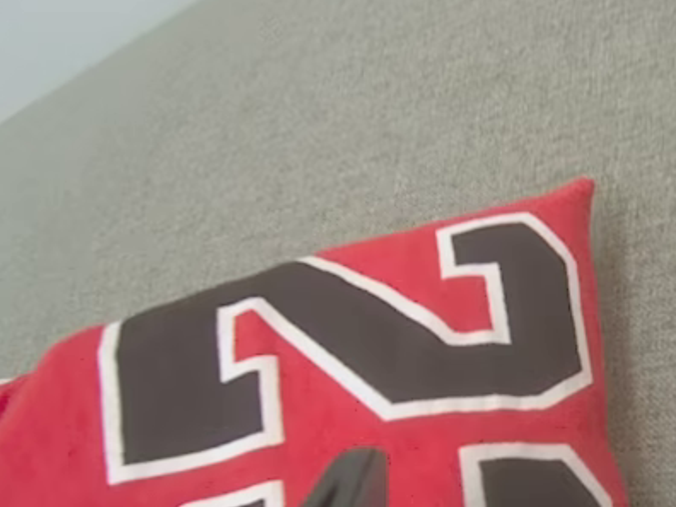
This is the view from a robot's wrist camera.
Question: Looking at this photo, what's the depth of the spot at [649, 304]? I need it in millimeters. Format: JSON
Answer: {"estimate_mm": 153}

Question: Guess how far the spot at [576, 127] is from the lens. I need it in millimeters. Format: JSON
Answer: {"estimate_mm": 197}

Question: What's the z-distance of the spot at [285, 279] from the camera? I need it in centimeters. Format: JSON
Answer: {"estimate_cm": 15.8}

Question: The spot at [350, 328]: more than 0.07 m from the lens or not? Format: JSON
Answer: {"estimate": true}

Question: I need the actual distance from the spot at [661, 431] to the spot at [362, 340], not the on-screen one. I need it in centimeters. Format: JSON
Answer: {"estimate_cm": 5.4}

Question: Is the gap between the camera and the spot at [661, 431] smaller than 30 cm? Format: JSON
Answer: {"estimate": true}

